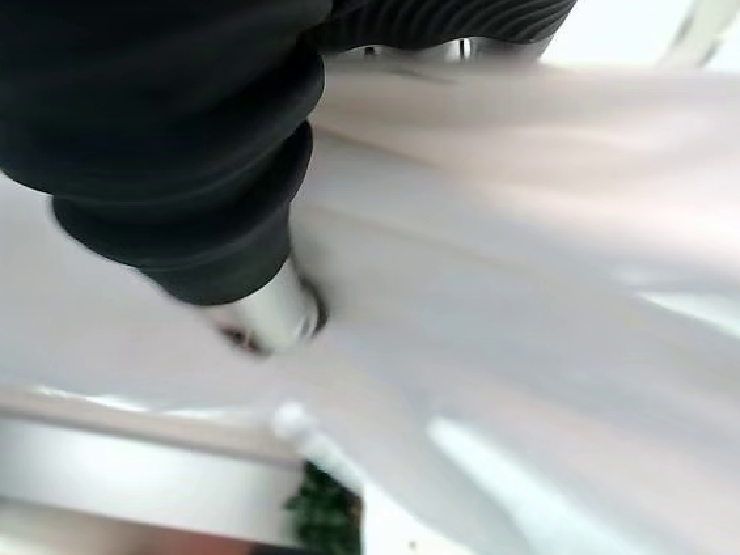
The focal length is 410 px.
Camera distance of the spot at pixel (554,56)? 11.5 cm
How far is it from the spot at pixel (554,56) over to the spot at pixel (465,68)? 2.5 cm
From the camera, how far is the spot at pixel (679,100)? 11.4 cm
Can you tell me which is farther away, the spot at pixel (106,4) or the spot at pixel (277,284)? the spot at pixel (277,284)
